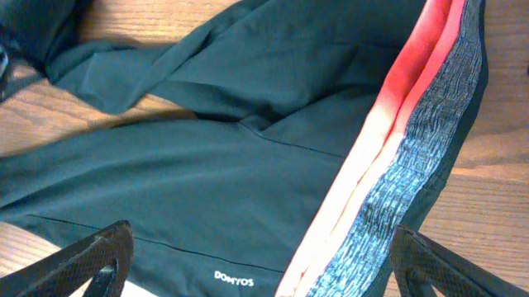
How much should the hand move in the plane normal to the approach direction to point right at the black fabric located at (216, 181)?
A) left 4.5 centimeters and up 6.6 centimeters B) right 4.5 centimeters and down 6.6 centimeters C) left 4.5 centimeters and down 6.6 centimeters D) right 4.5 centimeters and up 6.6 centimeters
C
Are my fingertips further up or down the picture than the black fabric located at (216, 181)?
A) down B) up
A
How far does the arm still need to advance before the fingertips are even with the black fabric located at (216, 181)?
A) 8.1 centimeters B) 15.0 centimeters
B
